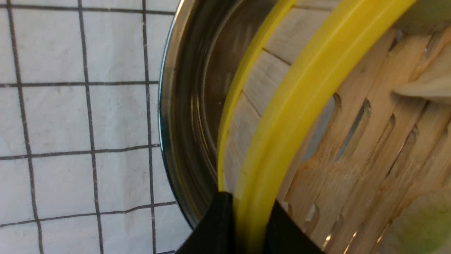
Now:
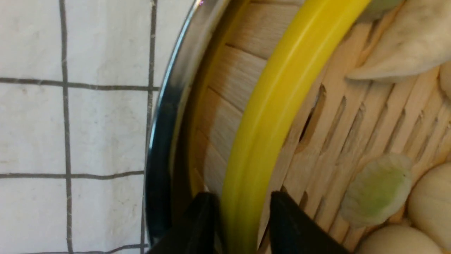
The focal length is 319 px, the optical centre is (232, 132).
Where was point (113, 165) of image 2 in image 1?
[125, 141]
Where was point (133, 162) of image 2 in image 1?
[139, 138]
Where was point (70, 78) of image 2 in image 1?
[90, 79]
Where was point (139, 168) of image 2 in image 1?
[144, 143]
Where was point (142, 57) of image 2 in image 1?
[139, 60]
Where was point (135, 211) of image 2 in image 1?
[144, 176]
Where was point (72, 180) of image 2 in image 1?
[96, 154]
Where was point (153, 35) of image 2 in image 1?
[145, 45]
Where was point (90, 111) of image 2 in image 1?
[105, 102]
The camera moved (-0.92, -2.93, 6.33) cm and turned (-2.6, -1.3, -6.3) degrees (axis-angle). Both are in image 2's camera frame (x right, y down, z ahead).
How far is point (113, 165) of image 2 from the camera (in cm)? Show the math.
In image 1: (125, 141)
Lens distortion: small
With the camera's turn undone = (125, 141) rotated by (2.6, 1.3, 6.3) degrees = (133, 115)
Shift in y = 115 - 165 = -50 px
Pixels from centre = 115 - 132 = -17 px
Depth = (focal length · move down - pixels from centre · move ahead) / shift = (319 · (-2.93) - (-17) · 6.33) / (-50) = (-934.67 - (-107.61)) / (-50) = -827.06 / (-50) = 16.5 cm
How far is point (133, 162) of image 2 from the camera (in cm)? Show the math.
In image 1: (139, 138)
Lens distortion: small
With the camera's turn undone = (139, 138) rotated by (2.6, 1.3, 6.3) degrees = (147, 114)
Shift in y = 114 - 162 = -48 px
Pixels from centre = 114 - 132 = -18 px
Depth = (focal length · move down - pixels from centre · move ahead) / shift = (319 · (-2.93) - (-18) · 6.33) / (-48) = (-934.67 - (-113.94)) / (-48) = -820.73 / (-48) = 17.1 cm
